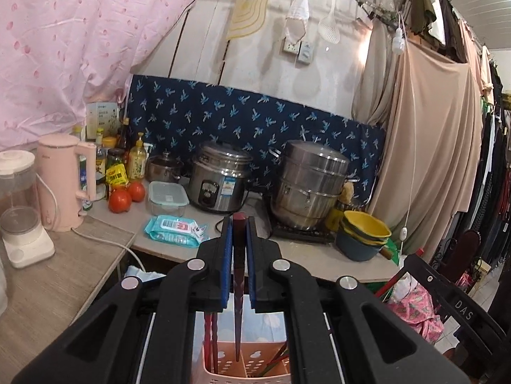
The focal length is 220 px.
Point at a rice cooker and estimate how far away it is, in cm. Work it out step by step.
Location: (221, 182)
Opposite edges: (192, 173), (246, 184)
Apparent span = √((246 − 192)² + (184 − 173)²) = 55 px
Actual span ≈ 22.5 cm
Distance from the camera = focal length × actual span / apparent span = 220 × 22.5 / 55 = 90.0 cm
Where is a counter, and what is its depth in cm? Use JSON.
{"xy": [309, 260], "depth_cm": 69.0}
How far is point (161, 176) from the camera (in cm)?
96.5
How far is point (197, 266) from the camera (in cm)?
7.6
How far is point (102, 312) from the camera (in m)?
0.04
